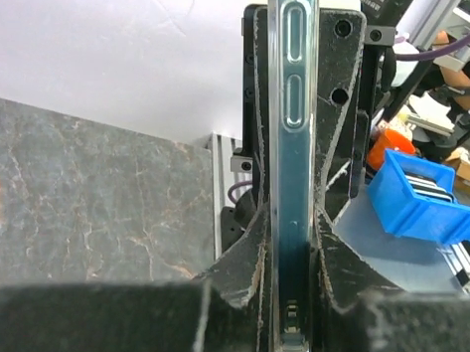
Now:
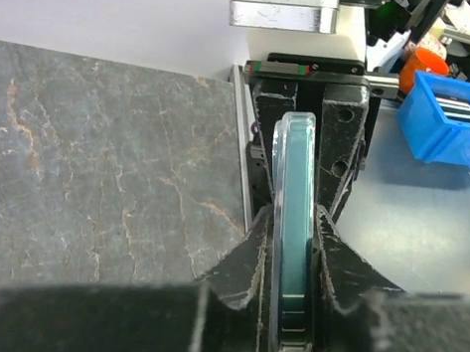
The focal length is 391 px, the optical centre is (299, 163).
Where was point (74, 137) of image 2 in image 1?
[44, 191]
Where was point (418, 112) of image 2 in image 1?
[388, 188]
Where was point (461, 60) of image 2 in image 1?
[424, 145]
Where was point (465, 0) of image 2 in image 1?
[426, 92]
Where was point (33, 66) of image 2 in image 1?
[11, 119]
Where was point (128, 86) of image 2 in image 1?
[107, 145]
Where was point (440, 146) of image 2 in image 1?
[410, 221]
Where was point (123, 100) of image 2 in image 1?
[100, 159]
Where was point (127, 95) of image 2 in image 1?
[105, 155]
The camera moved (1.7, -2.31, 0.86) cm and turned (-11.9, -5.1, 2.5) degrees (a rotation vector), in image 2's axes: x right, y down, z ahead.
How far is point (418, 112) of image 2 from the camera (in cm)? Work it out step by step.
In image 1: (388, 188)
Lens distortion: small
Without the rotation = (388, 188) rotated by (11.9, 5.1, -2.5) degrees = (426, 101)
Disparity in y = 101 - 112 = -11 px
Pixels from centre = 101 - 163 = -62 px
Depth = (focal length * move down - pixels from centre * move ahead) / disparity = (391 * (-2.31) - (-62) * 0.86) / (-11) = (-903.21 - (-53.32)) / (-11) = -849.89 / (-11) = 77.3 cm
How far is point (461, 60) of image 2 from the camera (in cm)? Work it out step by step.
In image 1: (424, 145)
Lens distortion: small
Without the rotation = (424, 145) rotated by (11.9, 5.1, -2.5) degrees = (466, 53)
Disparity in y = 53 - 60 = -7 px, too small to triangulate
Depth by eye ≈ 143.0 cm
